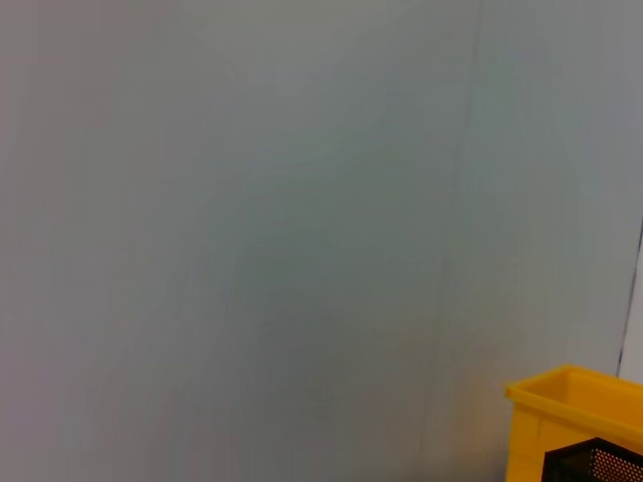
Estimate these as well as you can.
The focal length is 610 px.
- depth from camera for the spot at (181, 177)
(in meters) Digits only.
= 0.395
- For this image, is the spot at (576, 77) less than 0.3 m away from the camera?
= No
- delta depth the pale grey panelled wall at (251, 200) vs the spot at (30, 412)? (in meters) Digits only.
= 0.064
